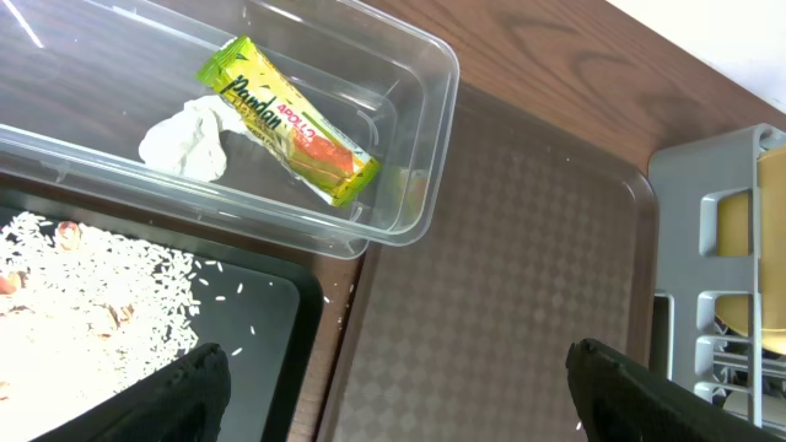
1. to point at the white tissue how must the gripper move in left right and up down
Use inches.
5.3 in to the left, then 0.1 in up
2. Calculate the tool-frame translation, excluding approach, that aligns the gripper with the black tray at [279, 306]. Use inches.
3.3 in to the left, then 4.3 in down
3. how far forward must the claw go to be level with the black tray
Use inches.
approx. 6.3 in
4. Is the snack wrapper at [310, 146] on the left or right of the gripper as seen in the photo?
left
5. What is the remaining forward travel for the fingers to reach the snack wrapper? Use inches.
approx. 8.6 in
